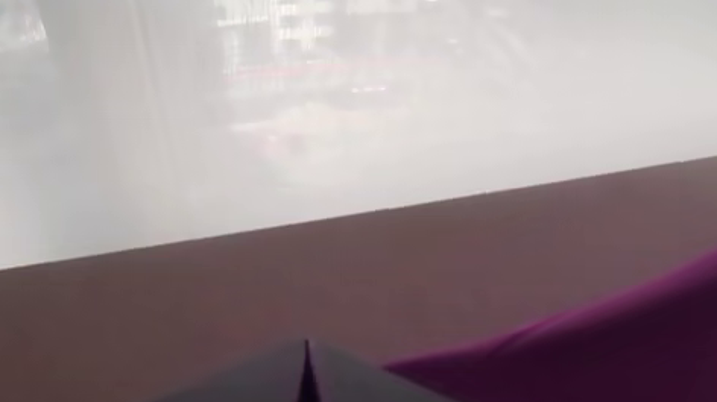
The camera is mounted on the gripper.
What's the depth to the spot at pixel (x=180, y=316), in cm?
That's 29.0 centimeters.
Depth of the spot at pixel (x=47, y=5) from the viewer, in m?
The depth is 0.345 meters.
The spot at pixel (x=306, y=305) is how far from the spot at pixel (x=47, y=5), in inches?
Around 12.2 inches, point to point.
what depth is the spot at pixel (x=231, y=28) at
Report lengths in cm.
It's 40.2 centimeters away.
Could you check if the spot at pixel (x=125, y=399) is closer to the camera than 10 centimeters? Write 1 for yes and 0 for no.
0
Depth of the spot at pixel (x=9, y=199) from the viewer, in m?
Maybe 0.438 meters.
